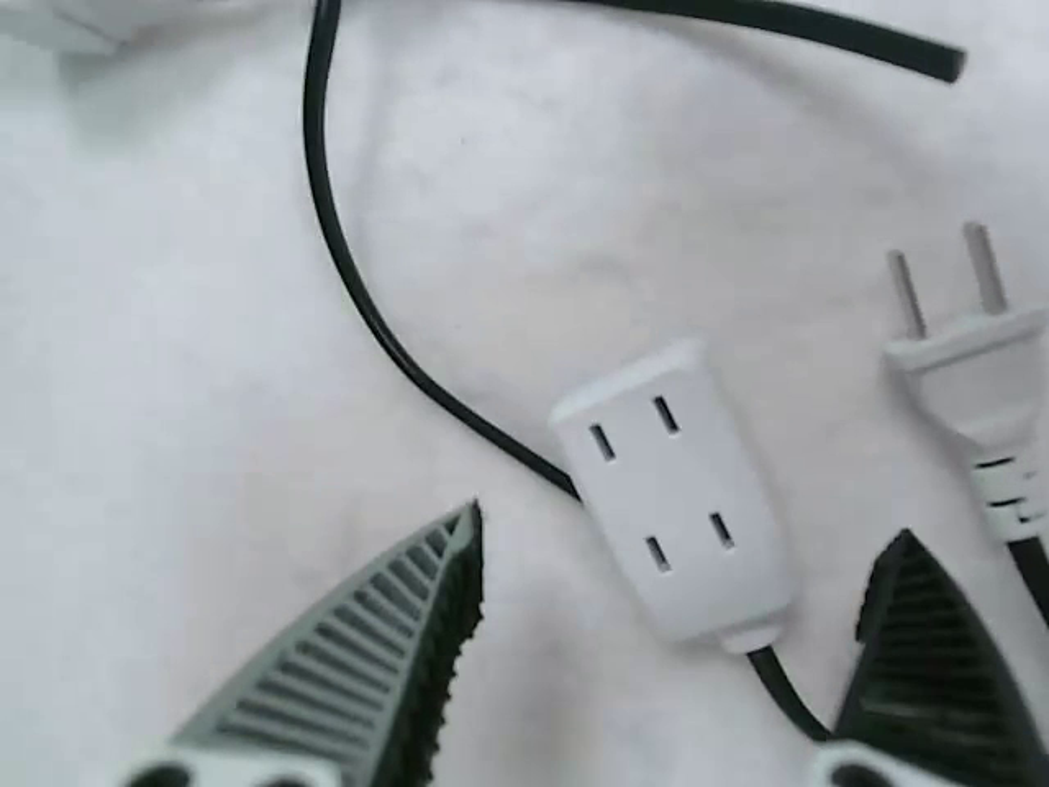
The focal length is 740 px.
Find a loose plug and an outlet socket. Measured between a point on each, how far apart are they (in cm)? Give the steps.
Loose plug: at (969, 371), depth ~ 12.2 cm
Outlet socket: at (671, 484), depth ~ 12.9 cm
Difference across the image ~ 5.1 cm
Depth difference = 12.9 - 12.2 = 0.7 cm
Distance = sqrt(difference across the image**2 + depth difference**2) = sqrt(5.1**2 + 0.7**2) = 5.1 cm
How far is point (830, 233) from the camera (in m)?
0.13
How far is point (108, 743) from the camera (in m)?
0.19
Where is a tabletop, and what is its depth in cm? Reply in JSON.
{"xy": [195, 330], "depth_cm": 16.7}
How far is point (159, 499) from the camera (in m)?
0.18
